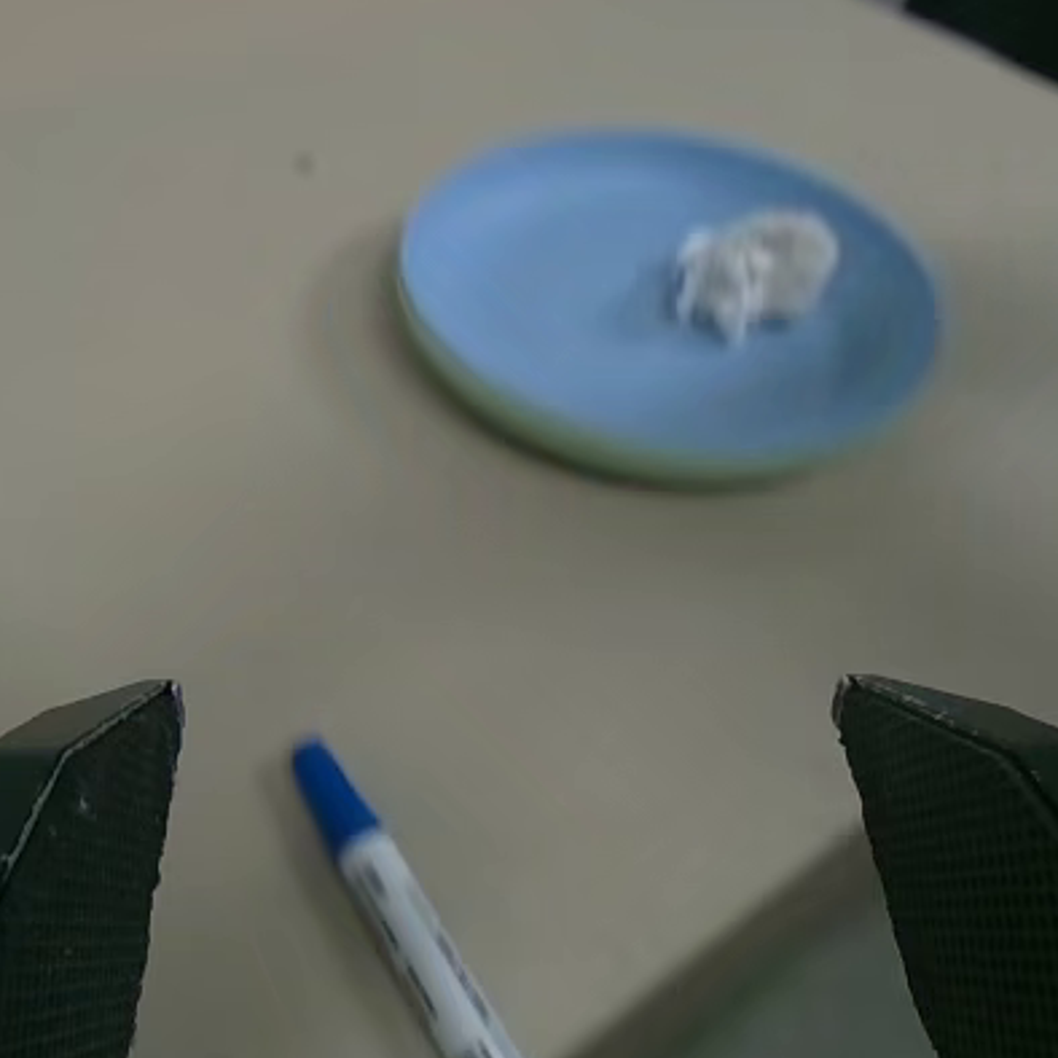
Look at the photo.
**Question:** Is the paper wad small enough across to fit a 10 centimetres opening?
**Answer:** yep

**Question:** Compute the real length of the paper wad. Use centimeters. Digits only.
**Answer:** 6.5

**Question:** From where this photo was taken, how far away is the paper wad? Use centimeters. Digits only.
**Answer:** 38.4

